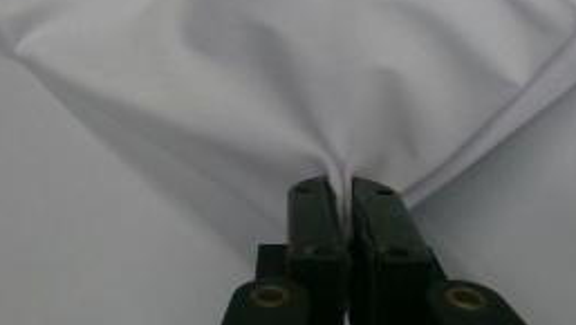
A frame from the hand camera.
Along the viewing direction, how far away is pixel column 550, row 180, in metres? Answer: About 0.134m
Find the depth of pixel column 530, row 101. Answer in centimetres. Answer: About 12.9cm
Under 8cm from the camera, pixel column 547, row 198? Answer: Nope
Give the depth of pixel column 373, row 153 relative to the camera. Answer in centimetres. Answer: About 12.0cm
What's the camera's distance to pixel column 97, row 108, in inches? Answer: About 5.5in
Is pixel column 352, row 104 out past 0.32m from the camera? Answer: Nope
